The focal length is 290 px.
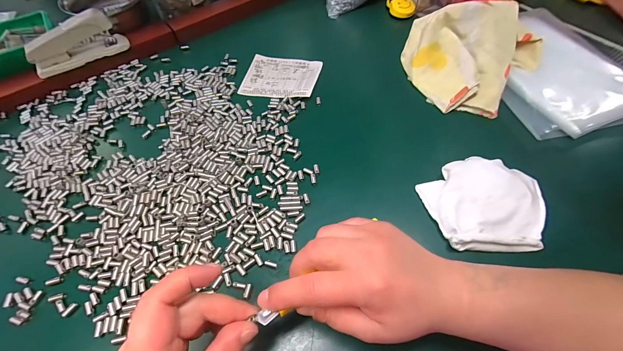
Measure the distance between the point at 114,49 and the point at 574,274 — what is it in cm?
61.3

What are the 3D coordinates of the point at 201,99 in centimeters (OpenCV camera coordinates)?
(-15.5, -10.7, 41.1)

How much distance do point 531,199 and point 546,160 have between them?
92mm

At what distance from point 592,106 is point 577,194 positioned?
0.115 metres

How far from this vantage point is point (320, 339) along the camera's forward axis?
24.8 cm

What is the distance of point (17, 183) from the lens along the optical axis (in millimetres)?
344

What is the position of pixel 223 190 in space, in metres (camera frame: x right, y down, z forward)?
(-0.098, 0.016, 0.327)

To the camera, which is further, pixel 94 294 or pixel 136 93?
pixel 136 93

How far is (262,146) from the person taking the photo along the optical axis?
0.363 meters

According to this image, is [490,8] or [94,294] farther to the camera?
[490,8]

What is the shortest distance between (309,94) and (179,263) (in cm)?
26.2

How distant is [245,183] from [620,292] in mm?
337

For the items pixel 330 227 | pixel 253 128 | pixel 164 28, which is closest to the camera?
pixel 330 227

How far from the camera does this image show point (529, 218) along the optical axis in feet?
0.935

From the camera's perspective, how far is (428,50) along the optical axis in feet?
1.346

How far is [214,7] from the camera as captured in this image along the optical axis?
546mm

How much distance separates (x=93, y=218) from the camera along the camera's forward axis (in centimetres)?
31.8

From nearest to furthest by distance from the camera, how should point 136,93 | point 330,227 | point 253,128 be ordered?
point 330,227 < point 253,128 < point 136,93

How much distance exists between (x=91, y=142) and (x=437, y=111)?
45.6 centimetres

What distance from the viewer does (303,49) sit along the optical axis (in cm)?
60.1

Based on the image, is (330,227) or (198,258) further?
(198,258)

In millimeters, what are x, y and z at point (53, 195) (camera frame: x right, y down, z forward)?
(-294, 22, 332)

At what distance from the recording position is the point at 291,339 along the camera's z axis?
0.251m
